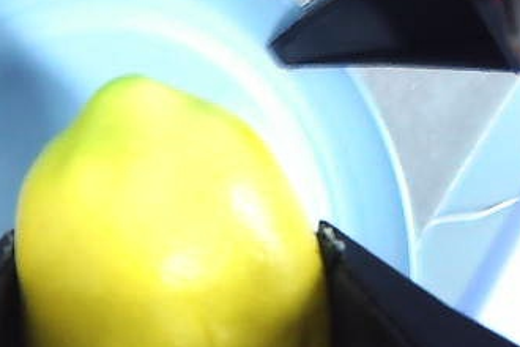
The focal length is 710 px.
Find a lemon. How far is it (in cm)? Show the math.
Position in the image: (167, 256)
Opposite edges: (20, 284), (321, 274)
Size in the image = sqrt((321 - 20)^2 + (284 - 274)^2) = 301 px
Physical size: about 4.8 cm
Distance = focal length * physical size / size in the image = 710 * 4.8 / 301 = 11.3 cm
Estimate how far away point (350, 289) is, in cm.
10.8
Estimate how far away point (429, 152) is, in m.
0.390
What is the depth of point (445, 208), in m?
0.385
